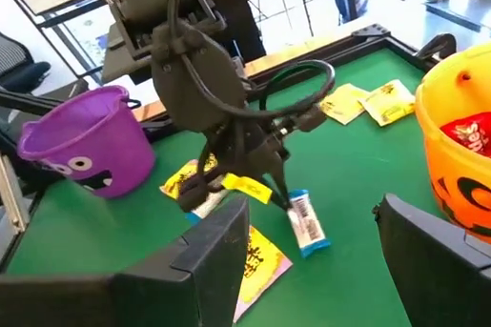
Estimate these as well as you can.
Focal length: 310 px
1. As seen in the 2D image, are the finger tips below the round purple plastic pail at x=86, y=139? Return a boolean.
true
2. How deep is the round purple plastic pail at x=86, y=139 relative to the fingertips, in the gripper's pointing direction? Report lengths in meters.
0.287 meters
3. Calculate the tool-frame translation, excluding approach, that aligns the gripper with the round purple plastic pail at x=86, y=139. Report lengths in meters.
0.275 meters left; 0.067 meters down
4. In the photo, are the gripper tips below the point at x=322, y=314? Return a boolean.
false
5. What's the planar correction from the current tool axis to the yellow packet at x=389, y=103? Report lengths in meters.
0.143 meters right; 0.035 meters down
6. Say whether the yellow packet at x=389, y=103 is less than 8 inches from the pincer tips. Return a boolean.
false
